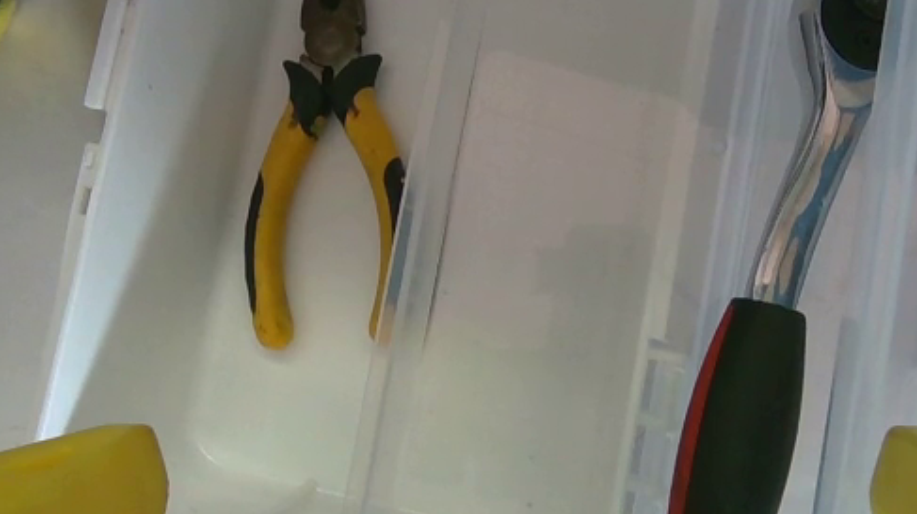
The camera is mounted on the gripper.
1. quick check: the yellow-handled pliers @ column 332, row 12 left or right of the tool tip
left
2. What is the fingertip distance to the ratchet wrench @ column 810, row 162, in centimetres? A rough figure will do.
10 cm
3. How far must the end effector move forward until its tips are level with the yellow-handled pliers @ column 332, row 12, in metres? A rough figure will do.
0.19 m
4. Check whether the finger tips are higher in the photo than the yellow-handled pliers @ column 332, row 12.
no
